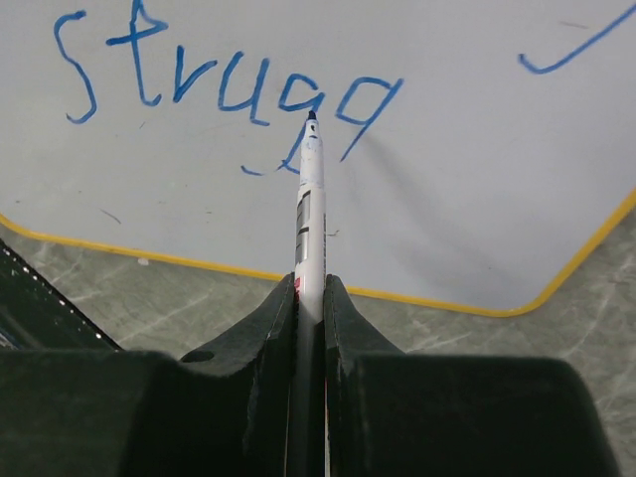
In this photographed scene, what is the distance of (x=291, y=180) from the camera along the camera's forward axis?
0.198 m

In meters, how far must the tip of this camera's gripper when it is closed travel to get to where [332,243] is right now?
0.079

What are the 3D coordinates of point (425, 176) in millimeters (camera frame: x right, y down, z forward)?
(48, -29, 187)

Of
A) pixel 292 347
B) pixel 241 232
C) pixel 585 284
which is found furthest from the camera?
pixel 585 284

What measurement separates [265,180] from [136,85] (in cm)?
7.1

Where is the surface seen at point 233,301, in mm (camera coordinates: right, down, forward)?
(-71, 49, 293)

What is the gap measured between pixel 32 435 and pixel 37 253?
35.9 centimetres

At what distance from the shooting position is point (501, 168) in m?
0.180

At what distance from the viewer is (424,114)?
0.166 meters

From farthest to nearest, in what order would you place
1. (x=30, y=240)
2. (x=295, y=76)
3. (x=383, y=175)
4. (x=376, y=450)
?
1. (x=30, y=240)
2. (x=383, y=175)
3. (x=295, y=76)
4. (x=376, y=450)

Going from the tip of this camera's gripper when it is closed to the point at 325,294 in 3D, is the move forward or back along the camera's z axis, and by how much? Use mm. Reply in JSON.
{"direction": "back", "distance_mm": 23}

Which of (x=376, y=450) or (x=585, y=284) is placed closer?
(x=376, y=450)

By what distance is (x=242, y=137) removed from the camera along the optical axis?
0.602ft

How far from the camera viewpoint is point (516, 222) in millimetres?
200

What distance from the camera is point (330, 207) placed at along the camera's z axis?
8.15 inches

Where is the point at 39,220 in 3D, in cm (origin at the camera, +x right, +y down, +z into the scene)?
(-17.8, -1.0, 23.8)

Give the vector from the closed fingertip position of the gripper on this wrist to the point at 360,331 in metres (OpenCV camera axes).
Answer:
(0.013, 0.005, -0.054)

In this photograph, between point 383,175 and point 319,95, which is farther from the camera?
point 383,175

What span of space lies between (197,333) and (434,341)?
0.586 feet

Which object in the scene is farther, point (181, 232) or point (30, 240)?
point (30, 240)

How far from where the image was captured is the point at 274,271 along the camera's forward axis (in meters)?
0.249

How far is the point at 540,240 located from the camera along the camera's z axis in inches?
8.16

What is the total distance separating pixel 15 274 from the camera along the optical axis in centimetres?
32.2

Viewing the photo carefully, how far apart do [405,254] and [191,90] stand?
0.140 meters

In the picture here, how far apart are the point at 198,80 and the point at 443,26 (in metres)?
0.102

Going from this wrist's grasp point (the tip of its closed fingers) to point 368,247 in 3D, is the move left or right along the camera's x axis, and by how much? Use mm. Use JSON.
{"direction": "right", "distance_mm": 29}

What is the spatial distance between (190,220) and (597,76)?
20.5 cm
